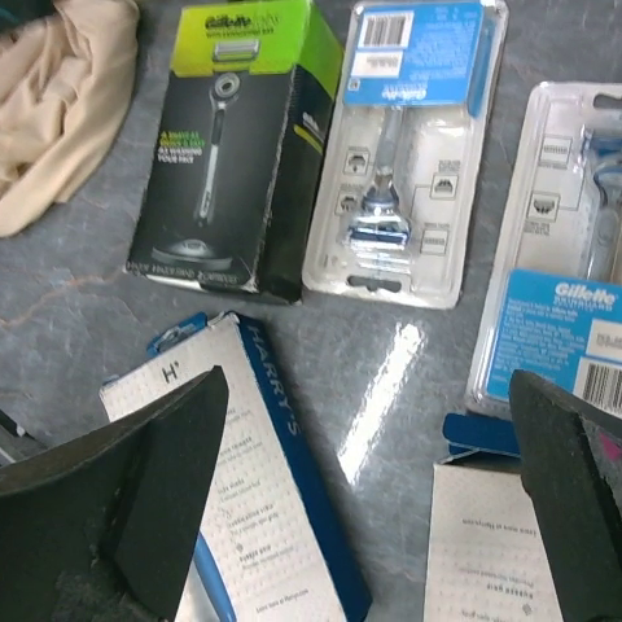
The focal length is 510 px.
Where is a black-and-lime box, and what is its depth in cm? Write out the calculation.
Location: (255, 65)
Edges: (160, 128), (322, 157)
Span in pixels = √((322 − 160)² + (157 − 128)²) = 165 px
Actual span ≈ 10.7 cm
Distance = focal length × actual span ÷ span in pixels = 510 × 10.7 ÷ 165 = 33.1 cm
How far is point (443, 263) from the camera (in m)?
0.303
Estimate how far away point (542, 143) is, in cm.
29.6
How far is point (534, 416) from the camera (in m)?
0.128
